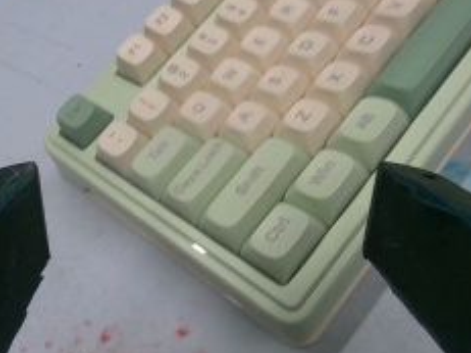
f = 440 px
Q: Would a person facing the camera see the long green spacebar to the left of the Ctrl key at pixel [290, 233]?
A: yes
Q: In image pixel coordinates, with x growing rightward, does the Ctrl key at pixel [290, 233] have a smaller x value than the long green spacebar?
A: yes
